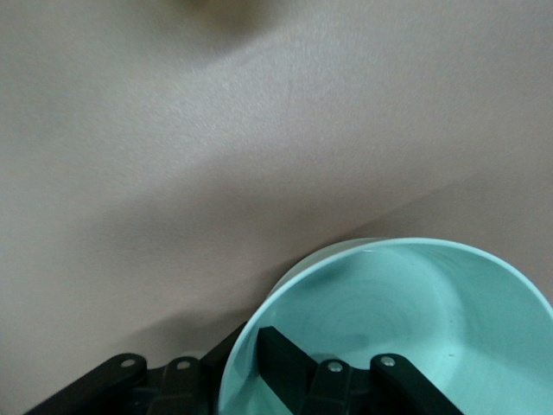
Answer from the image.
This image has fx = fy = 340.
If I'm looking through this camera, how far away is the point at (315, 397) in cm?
9.4cm.
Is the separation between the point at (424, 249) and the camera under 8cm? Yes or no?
No.
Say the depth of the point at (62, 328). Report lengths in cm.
16.0cm.
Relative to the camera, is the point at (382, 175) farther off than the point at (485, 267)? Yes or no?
Yes.
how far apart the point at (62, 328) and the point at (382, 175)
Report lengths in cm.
16.8cm.
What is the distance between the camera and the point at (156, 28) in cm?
13.7cm.
